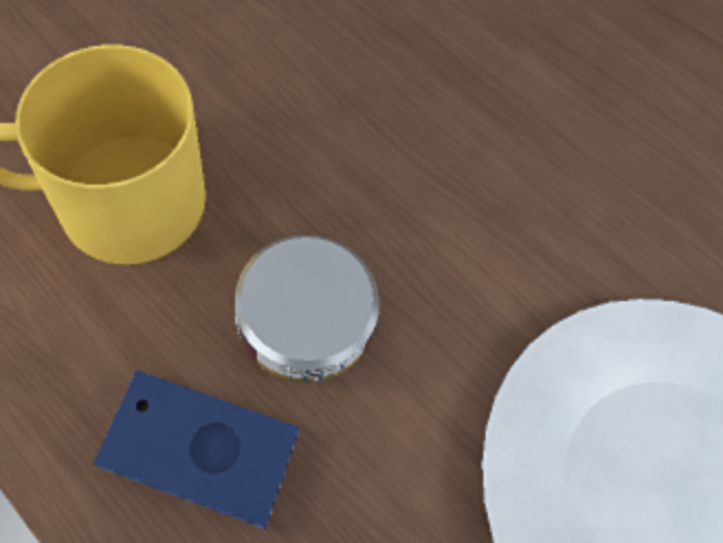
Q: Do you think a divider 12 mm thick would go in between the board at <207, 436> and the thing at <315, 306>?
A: Yes
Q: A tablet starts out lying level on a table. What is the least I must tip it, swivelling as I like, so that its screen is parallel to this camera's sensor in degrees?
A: About 25 degrees
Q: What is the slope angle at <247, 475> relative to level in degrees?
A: About 1 degree
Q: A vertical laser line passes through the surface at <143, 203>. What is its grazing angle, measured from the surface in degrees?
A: About 0 degrees
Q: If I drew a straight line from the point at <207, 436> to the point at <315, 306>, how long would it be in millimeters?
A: About 95 mm
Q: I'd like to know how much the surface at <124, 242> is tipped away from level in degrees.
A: About 90 degrees
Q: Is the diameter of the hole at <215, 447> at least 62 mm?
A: No
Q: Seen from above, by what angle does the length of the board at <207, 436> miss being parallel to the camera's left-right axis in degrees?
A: About 17 degrees
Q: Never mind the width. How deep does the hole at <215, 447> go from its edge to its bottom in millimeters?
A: About 6 mm
